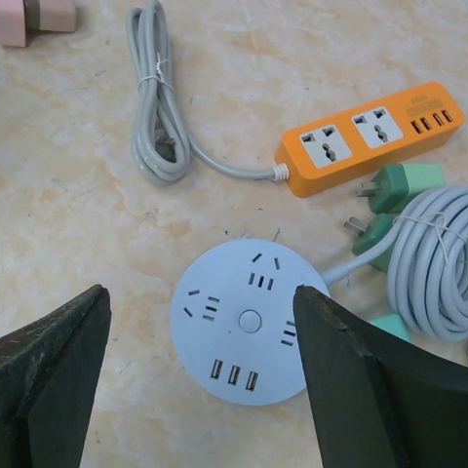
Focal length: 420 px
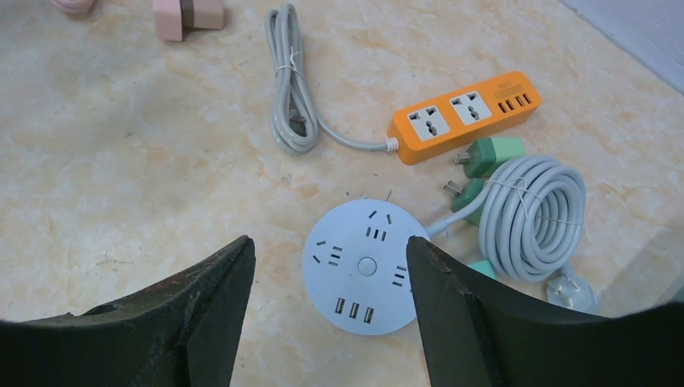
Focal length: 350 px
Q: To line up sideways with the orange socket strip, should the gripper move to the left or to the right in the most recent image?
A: right
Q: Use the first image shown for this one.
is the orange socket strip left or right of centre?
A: right
